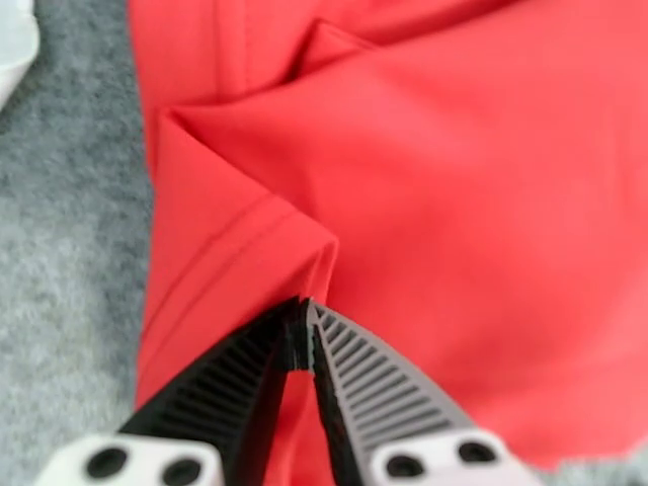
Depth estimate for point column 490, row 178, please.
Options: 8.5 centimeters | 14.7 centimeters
14.7 centimeters
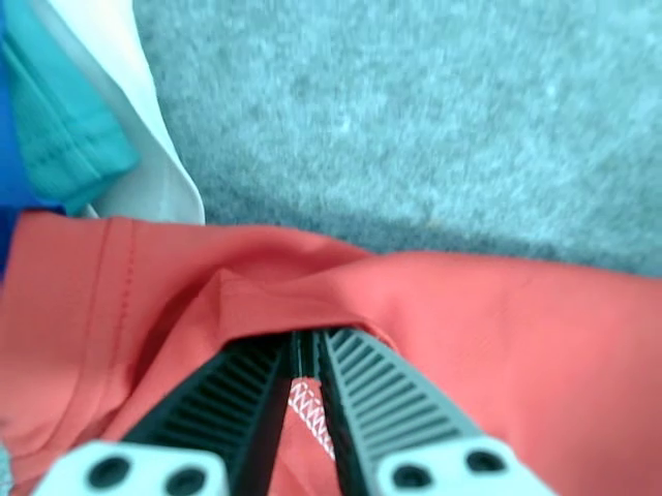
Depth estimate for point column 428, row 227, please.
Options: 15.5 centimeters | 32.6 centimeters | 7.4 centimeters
15.5 centimeters
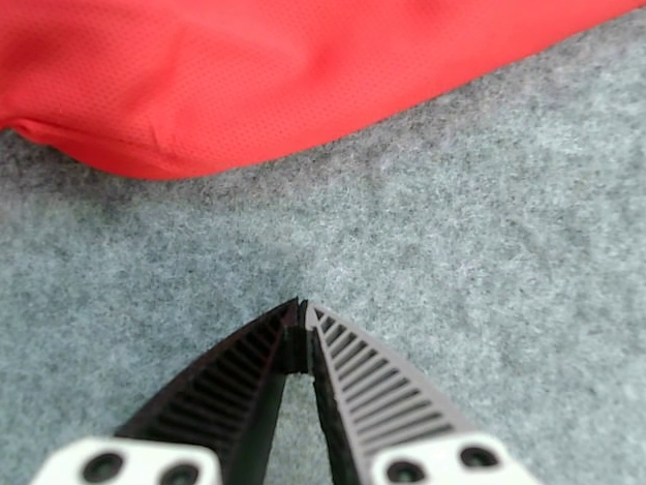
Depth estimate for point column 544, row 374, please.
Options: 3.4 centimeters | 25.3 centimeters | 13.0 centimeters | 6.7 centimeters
13.0 centimeters
